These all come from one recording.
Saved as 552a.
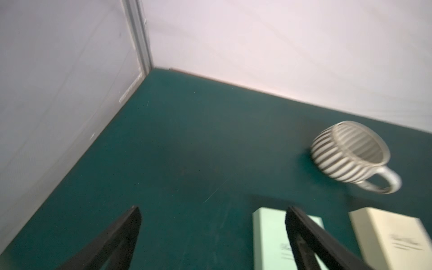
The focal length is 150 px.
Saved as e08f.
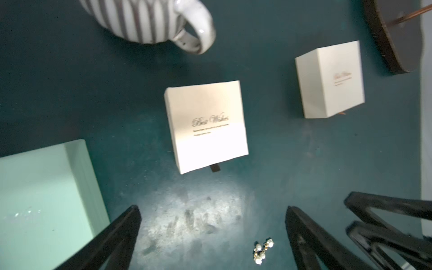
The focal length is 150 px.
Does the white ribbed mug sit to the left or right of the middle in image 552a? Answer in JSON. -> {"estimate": "right"}
